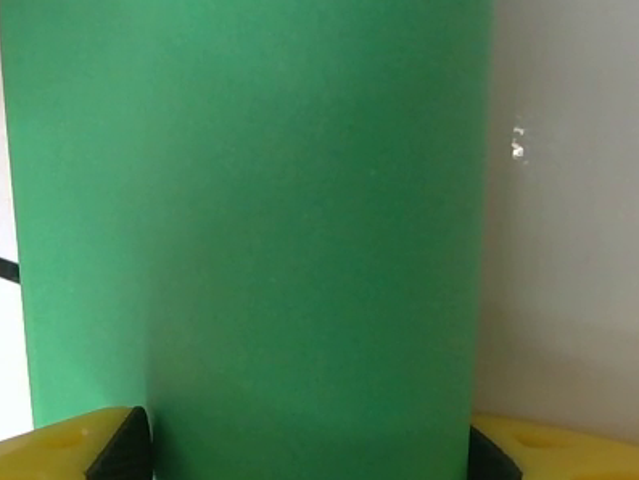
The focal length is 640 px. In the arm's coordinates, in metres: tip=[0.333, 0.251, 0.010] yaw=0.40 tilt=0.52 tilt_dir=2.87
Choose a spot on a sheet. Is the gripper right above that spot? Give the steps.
Sheet: pixel (256, 100)
Spot straight below the gripper: (301, 438)
Offset right in the picture ≈ 0.004 m
Offset up in the picture ≈ 0.049 m
Picture right, in the arm's axes = (cos(yaw), sin(yaw)) = (cos(0.40), sin(0.40)) = (0.921, 0.389)
Picture up, in the arm's axes = (-sin(yaw), cos(yaw)) = (-0.389, 0.921)
Move = offset right * picture right + offset up * picture up = 0.004 * (0.921, 0.389) + 0.049 * (-0.389, 0.921) = (-0.015, 0.047) m
New position = tip + move = (0.333, 0.251) + (-0.015, 0.047) = (0.318, 0.298) m
Distance to move = sqrt((-0.015)^2 + 0.047^2) = 0.049 m
Lined up (within 0.02 m)? 0.049 >= 0.02, so no
